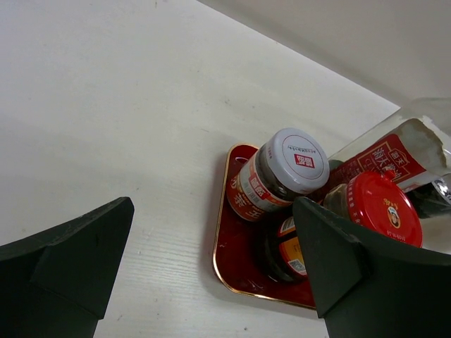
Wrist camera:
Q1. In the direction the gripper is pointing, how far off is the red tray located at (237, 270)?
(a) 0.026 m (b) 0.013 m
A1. (b)

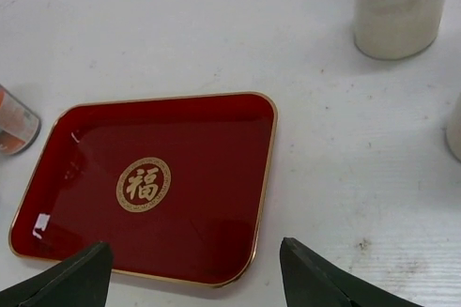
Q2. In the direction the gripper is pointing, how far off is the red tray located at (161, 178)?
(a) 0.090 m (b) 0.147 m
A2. (b)

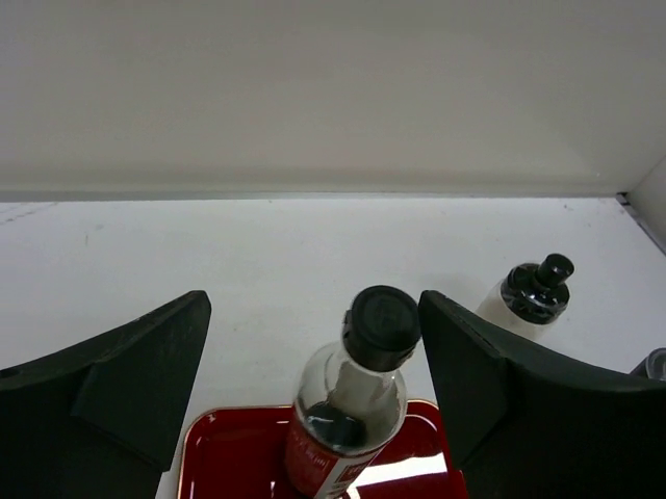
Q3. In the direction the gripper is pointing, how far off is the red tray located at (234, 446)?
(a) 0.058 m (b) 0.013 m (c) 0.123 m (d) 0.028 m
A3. (b)

